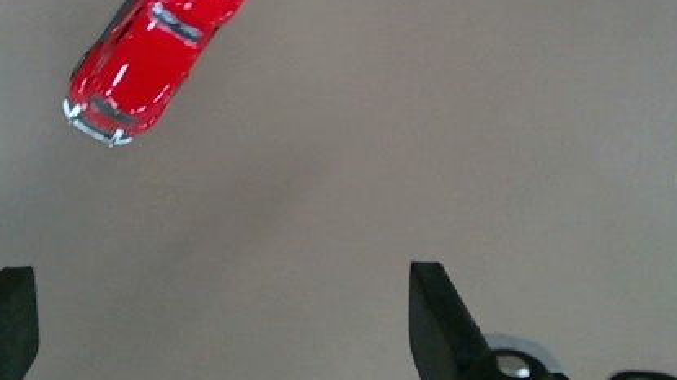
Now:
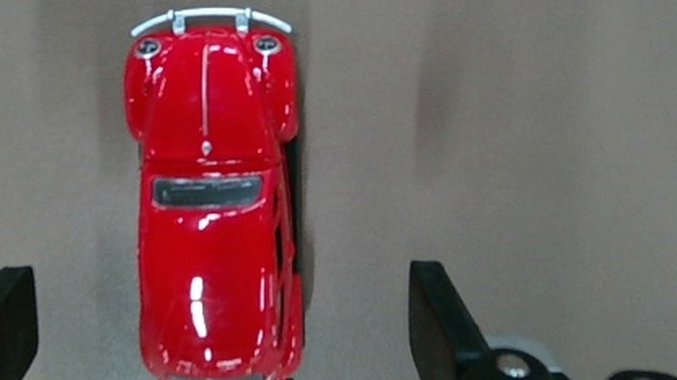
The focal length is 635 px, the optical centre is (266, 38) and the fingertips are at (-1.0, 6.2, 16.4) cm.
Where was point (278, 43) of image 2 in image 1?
out of view
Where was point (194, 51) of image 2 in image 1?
out of view
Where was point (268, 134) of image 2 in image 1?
[216, 18]
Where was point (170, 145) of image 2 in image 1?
out of view
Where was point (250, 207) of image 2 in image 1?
[189, 45]
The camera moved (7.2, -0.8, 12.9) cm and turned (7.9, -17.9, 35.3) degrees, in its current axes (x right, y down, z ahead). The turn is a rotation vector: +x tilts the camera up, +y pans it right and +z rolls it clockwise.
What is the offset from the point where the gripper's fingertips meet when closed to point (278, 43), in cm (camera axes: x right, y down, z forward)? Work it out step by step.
Same point in image 1: out of view, so can't triangulate
Estimated depth ~ 16.3 cm
Right of the camera = (x - centre x) * depth / focal length = (278 - 266) * 16.3 / 635 = 0.3 cm
Down from the camera = (y - centre y) * depth / focal length = (43 - 38) * 16.3 / 635 = 0.1 cm
Offset = (right, down, depth) - fingertips = (0.3, 0.1, 16.3) - (-1.0, 6.2, 16.4) = (1.3, -6.1, -0.1) cm
Is that point where the fingertips would close? no
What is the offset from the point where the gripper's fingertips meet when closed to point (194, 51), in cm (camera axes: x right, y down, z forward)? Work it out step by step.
Same point in image 1: out of view, so can't triangulate
Estimated depth ~ 15.7 cm
Right of the camera = (x - centre x) * depth / focal length = (194 - 266) * 15.7 / 635 = -1.8 cm
Down from the camera = (y - centre y) * depth / focal length = (51 - 38) * 15.7 / 635 = 0.3 cm
Offset = (right, down, depth) - fingertips = (-1.8, 0.3, 15.7) - (-1.0, 6.2, 16.4) = (-0.8, -5.9, -0.7) cm
Is that point where the fingertips would close? no
